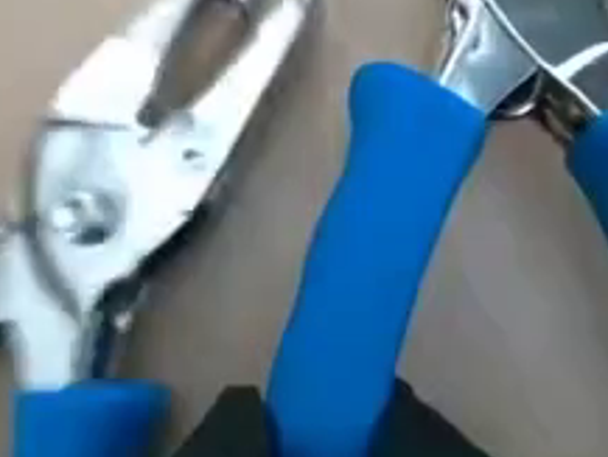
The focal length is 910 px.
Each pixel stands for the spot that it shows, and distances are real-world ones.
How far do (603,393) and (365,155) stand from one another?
53 millimetres

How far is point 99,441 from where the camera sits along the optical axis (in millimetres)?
109

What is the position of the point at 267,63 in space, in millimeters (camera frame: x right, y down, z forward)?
(-5, -22, 124)

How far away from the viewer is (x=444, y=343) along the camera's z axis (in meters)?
0.130

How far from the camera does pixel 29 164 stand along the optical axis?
0.120 metres

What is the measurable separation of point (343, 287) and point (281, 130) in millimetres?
45

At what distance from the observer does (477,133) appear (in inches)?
4.07

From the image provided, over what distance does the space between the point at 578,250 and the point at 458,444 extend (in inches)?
2.11

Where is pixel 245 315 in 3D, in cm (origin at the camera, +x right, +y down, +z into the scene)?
(-0.9, 1.3, 13.1)

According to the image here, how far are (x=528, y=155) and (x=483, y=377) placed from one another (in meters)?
0.033

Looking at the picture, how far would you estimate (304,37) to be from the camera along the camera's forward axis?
13.5cm

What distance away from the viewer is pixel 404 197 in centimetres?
10.0

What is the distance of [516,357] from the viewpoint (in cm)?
13.0

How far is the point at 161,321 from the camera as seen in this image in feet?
0.429

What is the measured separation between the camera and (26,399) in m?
0.111

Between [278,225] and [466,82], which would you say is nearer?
[466,82]

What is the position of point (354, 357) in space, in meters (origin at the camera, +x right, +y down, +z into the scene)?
(0.005, 0.013, 0.095)

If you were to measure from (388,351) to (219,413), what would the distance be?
0.019 metres

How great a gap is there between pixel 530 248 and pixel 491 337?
0.55 inches
